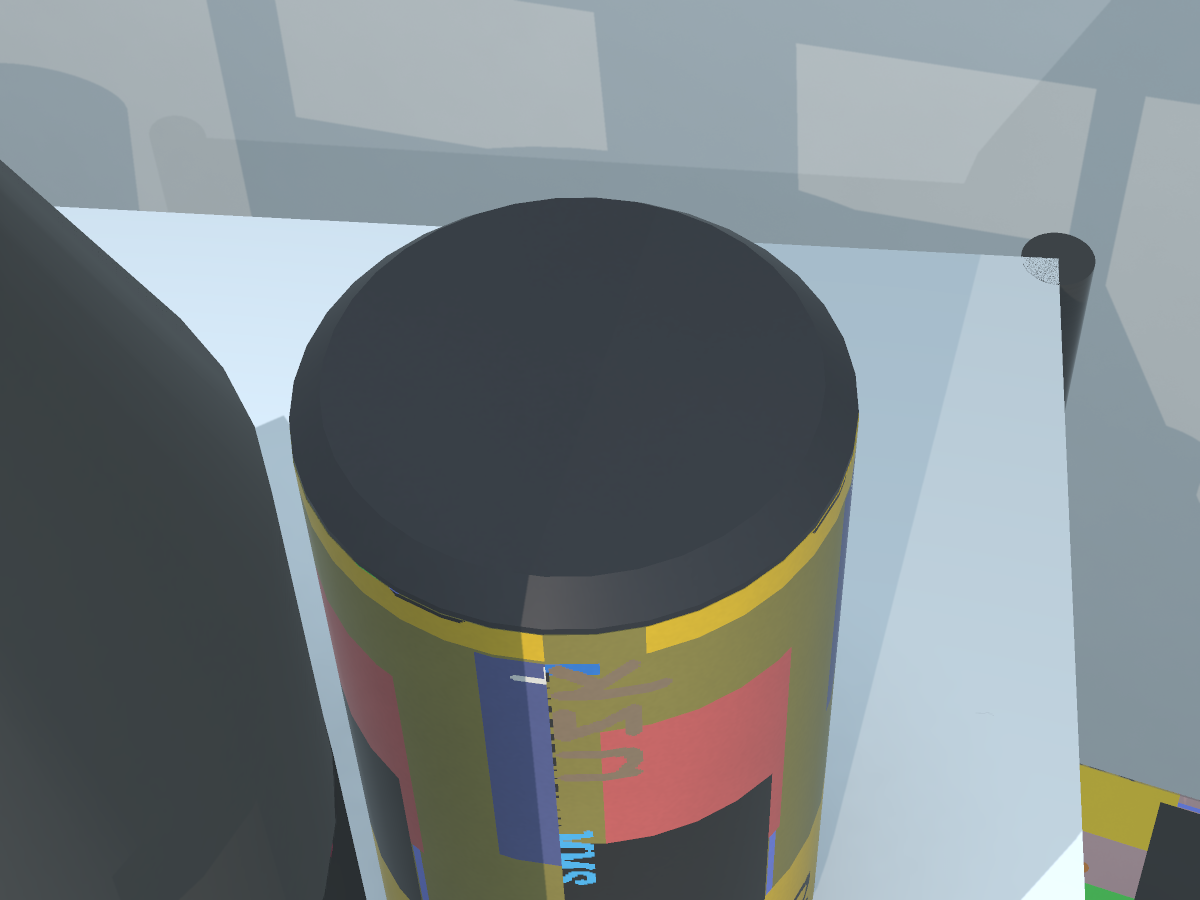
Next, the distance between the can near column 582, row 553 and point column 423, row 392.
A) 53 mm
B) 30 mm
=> B
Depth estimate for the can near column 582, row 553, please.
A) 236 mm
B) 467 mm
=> A
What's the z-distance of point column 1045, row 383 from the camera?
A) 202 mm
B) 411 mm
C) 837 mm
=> B
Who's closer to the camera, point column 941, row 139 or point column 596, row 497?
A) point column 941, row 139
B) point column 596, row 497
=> B
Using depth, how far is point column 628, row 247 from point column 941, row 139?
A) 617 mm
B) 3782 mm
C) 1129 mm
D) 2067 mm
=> A
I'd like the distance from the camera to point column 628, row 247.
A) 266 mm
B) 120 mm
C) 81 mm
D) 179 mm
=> A
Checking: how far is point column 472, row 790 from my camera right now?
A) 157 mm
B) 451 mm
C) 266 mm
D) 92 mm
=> C
